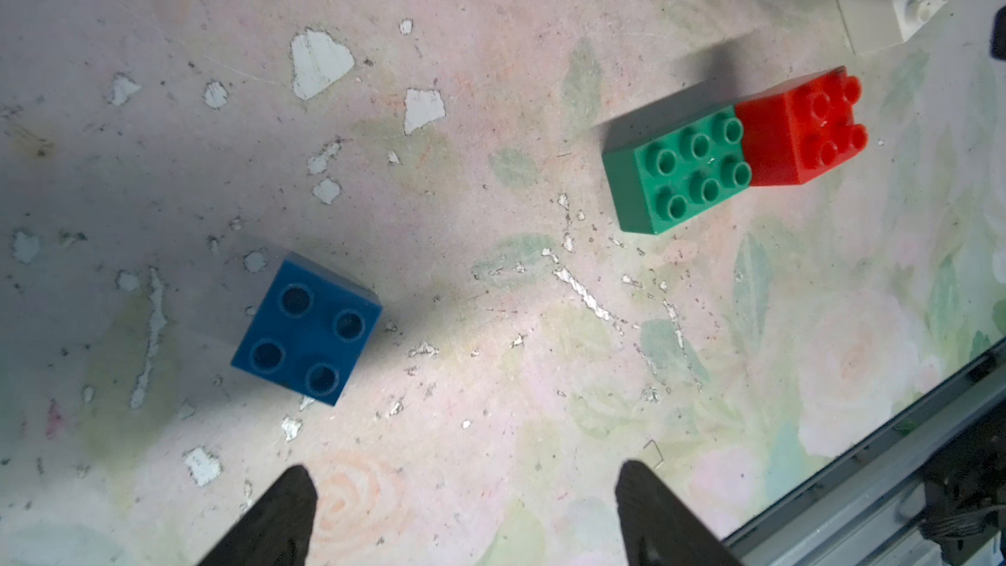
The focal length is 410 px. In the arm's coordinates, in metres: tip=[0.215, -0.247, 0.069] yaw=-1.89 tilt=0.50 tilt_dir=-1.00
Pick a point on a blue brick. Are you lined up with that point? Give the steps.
Blue brick: pixel (316, 317)
Spot straight below the gripper: (414, 371)
Gap right in the image ≈ -0.032 m
Gap up in the image ≈ 0.026 m
Image right, in the arm's axes = (cos(yaw), sin(yaw)) = (cos(-1.89), sin(-1.89)) = (-0.314, -0.949)
Image up, in the arm's axes = (-sin(yaw), cos(yaw)) = (0.949, -0.314)
Move = gap right × image right + gap up × image up = -0.032 × (-0.314, -0.949) + 0.026 × (0.949, -0.314) = (0.035, 0.022) m
New position = tip + move = (0.215, -0.247) + (0.035, 0.022) = (0.250, -0.225) m
Distance to move = √(0.035² + 0.022²) = 0.041 m
Lined up (within 0.02 m)? 0.041 ≥ 0.02, so no
